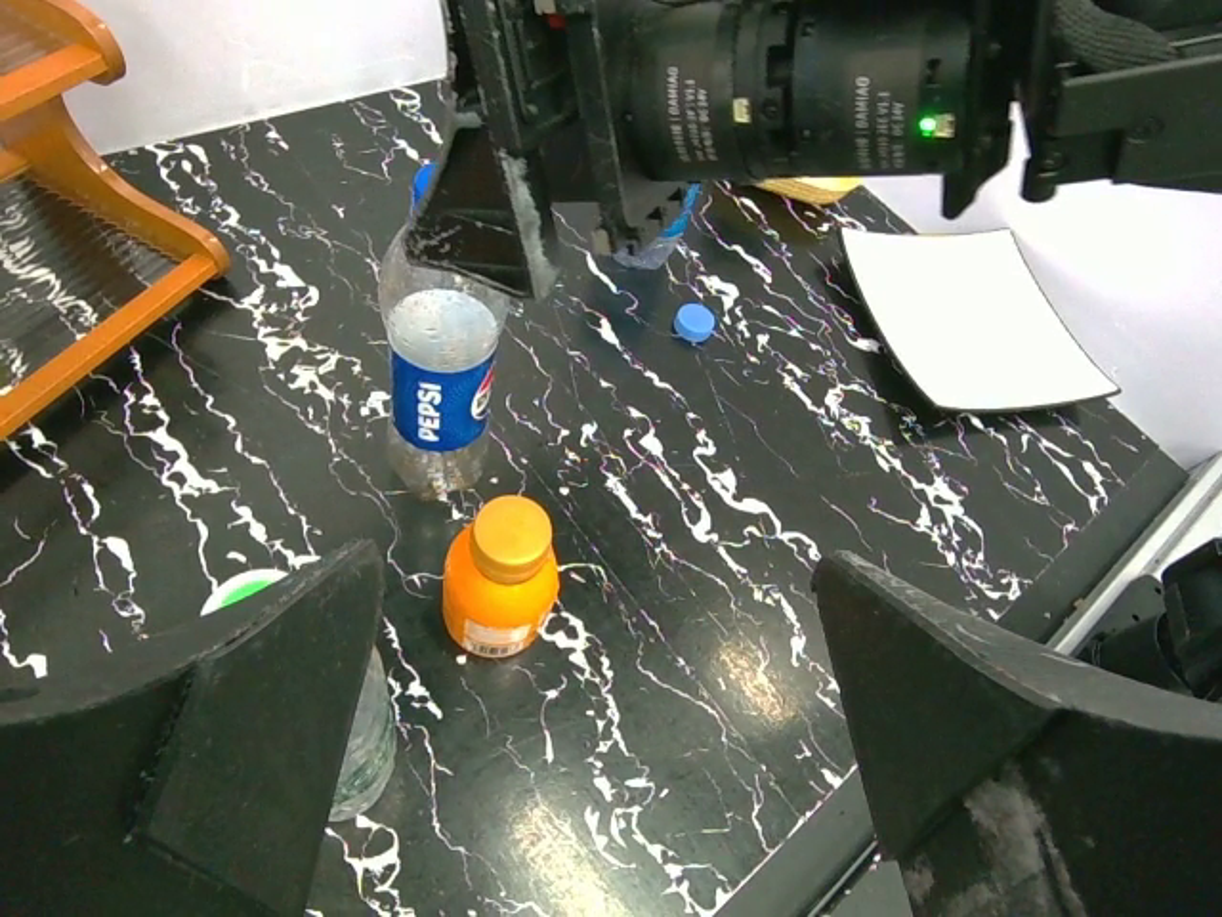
Reading the image from its left edge, does the squat orange bottle near (503, 577) come later than the blue cap near (694, 319)?
A. no
B. yes
A.

If you convert top-origin pixel y to y-up coordinates using y' = height - y, which has the larger y', the squat orange bottle near (503, 577) or the blue cap near (694, 319)?
A. the squat orange bottle
B. the blue cap
B.

Is pulling the blue cap near (694, 319) to the right in the photo a way to move it away from the squat orange bottle near (503, 577)?
A. yes
B. no
A.

If the camera may only move in a straight line, which of the squat orange bottle near (503, 577) or the blue cap near (694, 319) is the shorter trip to bump?
A. the squat orange bottle
B. the blue cap
A.

